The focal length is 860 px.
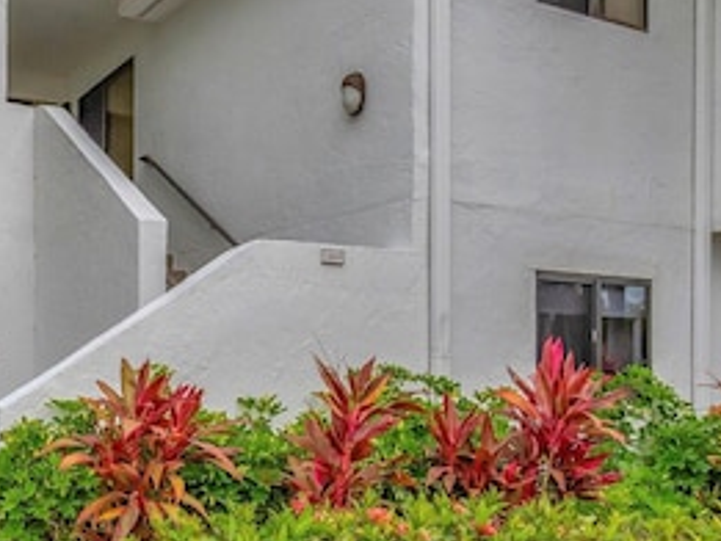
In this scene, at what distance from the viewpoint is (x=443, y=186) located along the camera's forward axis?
7404 mm

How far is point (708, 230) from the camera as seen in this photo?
9522mm

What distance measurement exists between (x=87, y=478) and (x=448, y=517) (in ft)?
6.22

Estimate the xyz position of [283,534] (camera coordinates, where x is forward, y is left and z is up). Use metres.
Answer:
(3.33, 0.32, -1.01)

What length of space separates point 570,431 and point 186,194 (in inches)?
241

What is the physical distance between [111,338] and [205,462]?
163 centimetres

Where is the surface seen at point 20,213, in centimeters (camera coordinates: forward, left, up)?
(904, 380, 63)

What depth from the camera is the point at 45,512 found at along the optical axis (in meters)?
4.32

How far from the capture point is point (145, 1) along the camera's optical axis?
31.5 feet

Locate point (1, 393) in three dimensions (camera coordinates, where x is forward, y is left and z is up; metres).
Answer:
(8.78, 3.91, -1.35)

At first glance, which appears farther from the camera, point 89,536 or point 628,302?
point 628,302

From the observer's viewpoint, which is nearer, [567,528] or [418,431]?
[567,528]

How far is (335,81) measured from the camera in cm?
800

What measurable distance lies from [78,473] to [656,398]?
13.8ft

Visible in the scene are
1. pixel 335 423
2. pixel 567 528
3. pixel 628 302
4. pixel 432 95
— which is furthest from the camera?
pixel 628 302

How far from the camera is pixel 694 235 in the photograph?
9.46 meters

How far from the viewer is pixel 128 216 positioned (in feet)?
24.5

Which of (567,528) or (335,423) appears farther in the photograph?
(335,423)

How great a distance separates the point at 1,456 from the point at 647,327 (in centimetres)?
655

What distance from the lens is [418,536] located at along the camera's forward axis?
3.44m

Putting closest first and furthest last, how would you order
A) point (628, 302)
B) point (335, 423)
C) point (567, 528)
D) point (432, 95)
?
point (567, 528), point (335, 423), point (432, 95), point (628, 302)

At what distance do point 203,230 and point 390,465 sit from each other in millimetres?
5681

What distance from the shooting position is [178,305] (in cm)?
621
